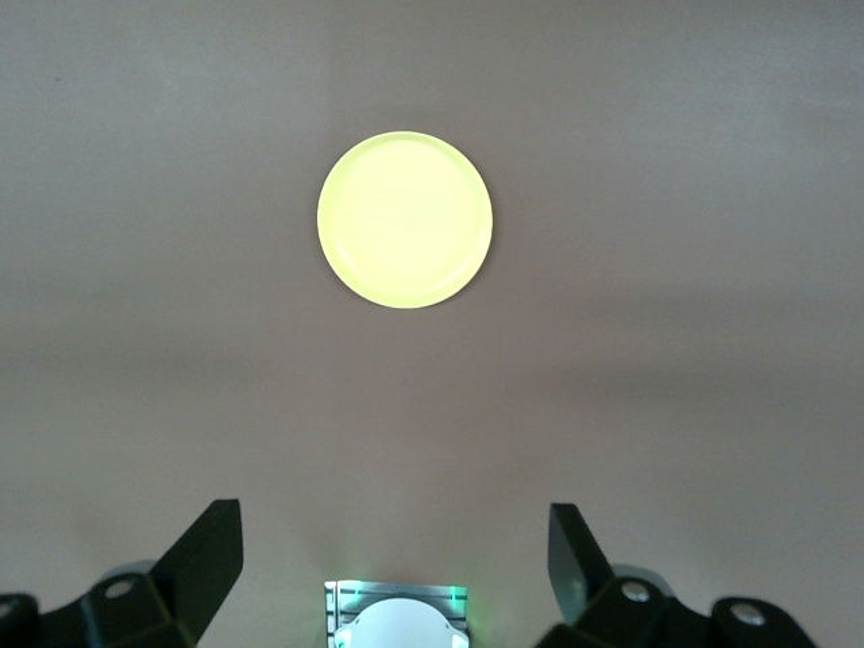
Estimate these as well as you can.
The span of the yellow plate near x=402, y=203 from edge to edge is 7.3 inches.
